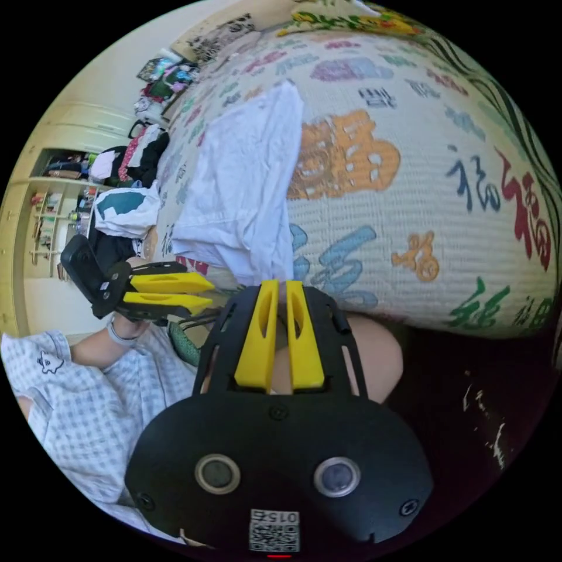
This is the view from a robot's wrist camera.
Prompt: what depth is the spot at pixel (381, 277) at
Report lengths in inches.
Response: Roughly 6.4 in.

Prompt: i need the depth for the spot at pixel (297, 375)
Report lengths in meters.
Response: Roughly 0.060 m.

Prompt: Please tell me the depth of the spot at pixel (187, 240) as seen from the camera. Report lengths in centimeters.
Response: Roughly 26.9 cm.

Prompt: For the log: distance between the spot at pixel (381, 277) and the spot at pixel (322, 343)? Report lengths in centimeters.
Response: Roughly 13.4 cm.

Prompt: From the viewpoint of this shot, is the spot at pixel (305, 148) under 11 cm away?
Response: No.

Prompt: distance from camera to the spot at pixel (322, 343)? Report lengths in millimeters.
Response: Roughly 72 mm.

